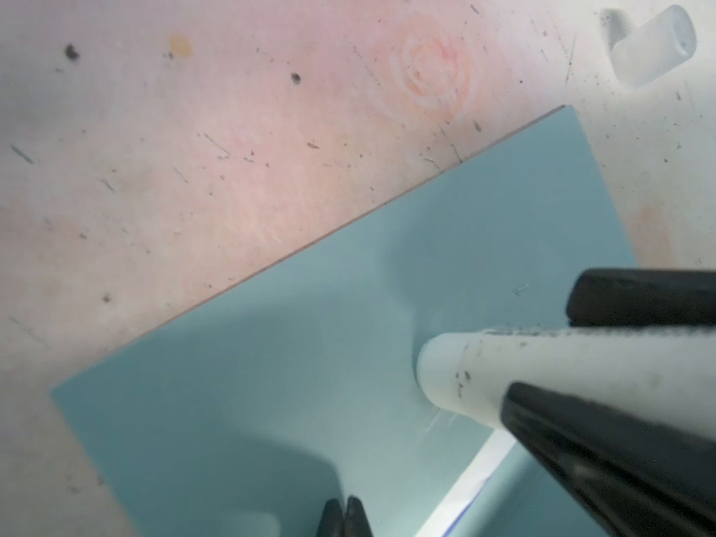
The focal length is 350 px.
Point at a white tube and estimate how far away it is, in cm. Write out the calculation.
Location: (658, 46)
Edges: (640, 26), (667, 70)
Apparent size = √((667 − 640)² + (70 − 26)²) = 52 px
True size ≈ 2.5 cm
Distance = focal length × true size / apparent size = 350 × 2.5 / 52 = 16.8 cm
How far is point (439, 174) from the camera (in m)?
0.128
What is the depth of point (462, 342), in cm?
9.9
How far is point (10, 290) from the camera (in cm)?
7.6
